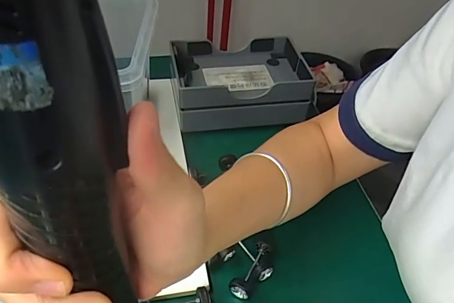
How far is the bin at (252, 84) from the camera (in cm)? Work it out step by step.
Opposite edges: (172, 87), (313, 79)
Physical size: about 17.2 cm
Size in the image = sqrt((313 - 172)^2 + (87 - 79)^2) = 141 px
Focal length: about 390 px
Depth = focal length * physical size / size in the image = 390 * 17.2 / 141 = 47.6 cm
